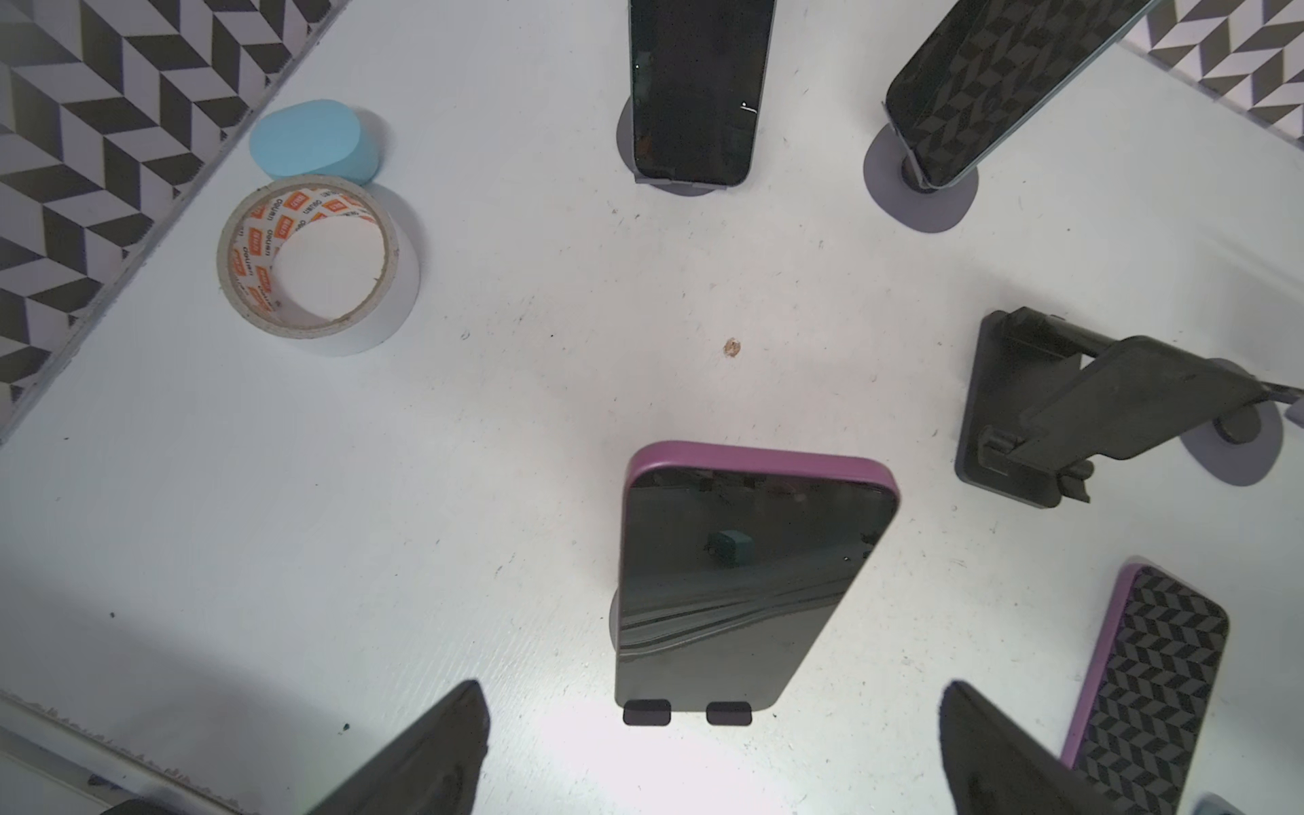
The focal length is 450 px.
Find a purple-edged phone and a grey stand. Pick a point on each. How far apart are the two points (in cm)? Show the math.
Purple-edged phone: pixel (754, 530), depth ≈ 12.3 cm
Grey stand: pixel (930, 210), depth ≈ 32.9 cm
Offset in the image plane ≈ 23.4 cm
Depth offset = 32.9 - 12.3 = 20.6 cm
Total distance = √(offset in the image plane² + depth offset²) = √(23.4² + 20.6²) = 31.2 cm
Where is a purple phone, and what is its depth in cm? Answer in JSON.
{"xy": [1148, 689], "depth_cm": 28.7}
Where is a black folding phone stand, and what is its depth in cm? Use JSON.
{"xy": [1053, 411], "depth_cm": 24.6}
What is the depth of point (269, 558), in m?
0.249
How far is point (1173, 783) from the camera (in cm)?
28.0
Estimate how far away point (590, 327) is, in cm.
28.9
